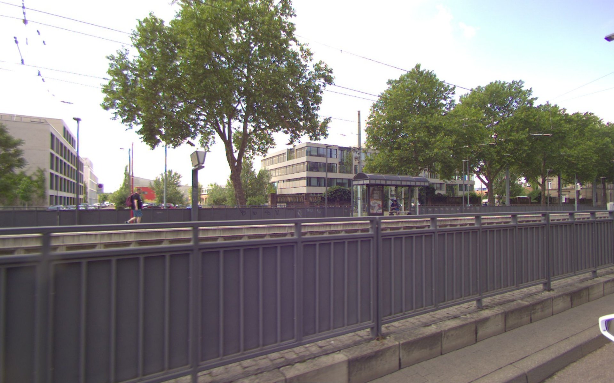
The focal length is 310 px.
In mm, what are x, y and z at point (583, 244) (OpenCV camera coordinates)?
(4115, 740, 4726)

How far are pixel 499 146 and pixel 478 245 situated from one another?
4450 centimetres

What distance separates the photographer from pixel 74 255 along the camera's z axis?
9.50 m

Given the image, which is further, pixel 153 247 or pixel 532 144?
pixel 532 144

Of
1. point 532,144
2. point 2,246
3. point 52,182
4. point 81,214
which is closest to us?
point 2,246

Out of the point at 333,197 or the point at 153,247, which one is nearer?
the point at 153,247

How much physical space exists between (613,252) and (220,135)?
2712 cm

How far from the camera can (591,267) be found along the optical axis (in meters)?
4.69

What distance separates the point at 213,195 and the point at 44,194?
108ft

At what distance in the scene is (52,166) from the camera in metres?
56.4

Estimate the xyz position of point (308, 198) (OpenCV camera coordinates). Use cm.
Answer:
(-13, 60, 4075)

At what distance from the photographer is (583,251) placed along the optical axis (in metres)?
4.59

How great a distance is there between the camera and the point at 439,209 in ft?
85.2

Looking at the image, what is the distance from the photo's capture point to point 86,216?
1392cm

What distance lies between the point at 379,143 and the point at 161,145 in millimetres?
23175

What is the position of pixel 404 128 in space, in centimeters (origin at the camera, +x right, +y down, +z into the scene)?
(1005, -665, 3319)

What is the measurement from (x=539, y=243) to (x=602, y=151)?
60374 mm

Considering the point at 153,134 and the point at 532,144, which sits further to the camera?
the point at 532,144

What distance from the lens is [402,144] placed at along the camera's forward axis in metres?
34.3

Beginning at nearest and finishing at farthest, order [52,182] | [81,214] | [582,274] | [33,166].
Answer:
[582,274], [81,214], [33,166], [52,182]

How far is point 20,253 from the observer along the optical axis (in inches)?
374

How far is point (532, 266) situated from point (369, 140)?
3380 cm

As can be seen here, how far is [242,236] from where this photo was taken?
509 inches
